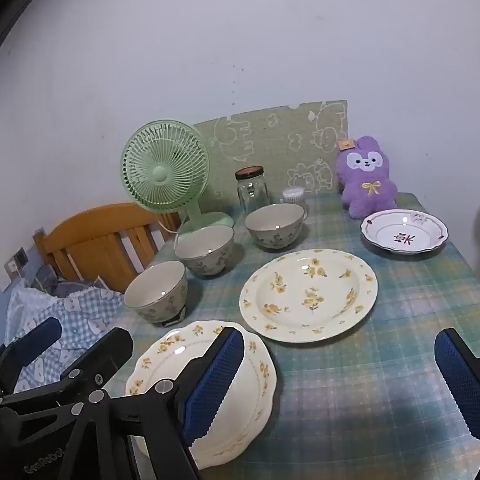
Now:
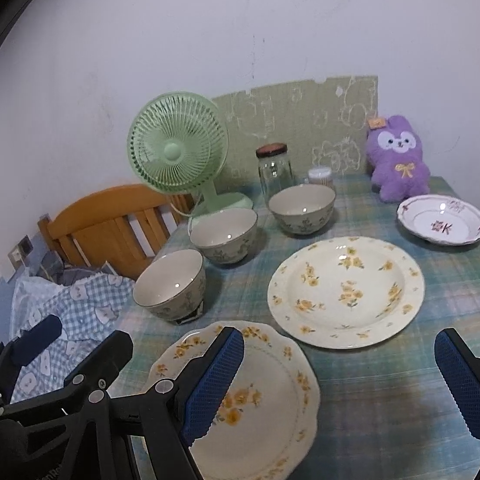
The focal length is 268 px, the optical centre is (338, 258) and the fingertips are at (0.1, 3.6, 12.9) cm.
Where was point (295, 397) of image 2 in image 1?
[257, 384]
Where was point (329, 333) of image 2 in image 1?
[288, 329]
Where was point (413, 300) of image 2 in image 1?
[366, 301]
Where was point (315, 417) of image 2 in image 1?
[271, 400]
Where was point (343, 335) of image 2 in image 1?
[300, 331]
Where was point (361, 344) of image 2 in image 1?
[314, 339]
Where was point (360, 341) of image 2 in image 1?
[314, 336]
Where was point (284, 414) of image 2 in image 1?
[247, 399]
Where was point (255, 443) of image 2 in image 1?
[221, 424]
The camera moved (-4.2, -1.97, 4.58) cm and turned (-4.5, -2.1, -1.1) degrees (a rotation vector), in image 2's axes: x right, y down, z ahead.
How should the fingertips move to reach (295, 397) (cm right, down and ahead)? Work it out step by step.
Match in image 1: (257, 384)
Lens distortion: large, but it has little effect on this depth
With the camera's turn undone = (257, 384) rotated by (4.5, 2.1, 1.1) degrees = (268, 357)
Shift in y = 357 - 397 = -40 px
Pixels from centre = 357 - 258 = 99 px
Depth = (focal length * move down - pixels from centre * move ahead) / shift = (268 * (-1.97) - 99 * 4.58) / (-40) = (-527.96 - 453.42) / (-40) = -981.38 / (-40) = 24.5 cm
Right of the camera ≈ -4.4 cm
Down from the camera ≈ 14.2 cm
From the fingertips = (right, down, depth) - fingertips = (-4.4, 14.2, 24.5) - (0.1, 3.6, 12.9) = (-4.5, 10.6, 11.6) cm
Between the fingers? no
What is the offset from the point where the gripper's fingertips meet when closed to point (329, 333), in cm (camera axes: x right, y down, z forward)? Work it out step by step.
Match in image 1: (288, 329)
Lens distortion: too large to triangulate
Estimated depth ≈ 29.0 cm
Right of the camera ≈ -0.9 cm
Down from the camera ≈ 8.3 cm
From the fingertips = (right, down, depth) - fingertips = (-0.9, 8.3, 29.0) - (0.1, 3.6, 12.9) = (-1.0, 4.7, 16.1) cm
Between the fingers? no
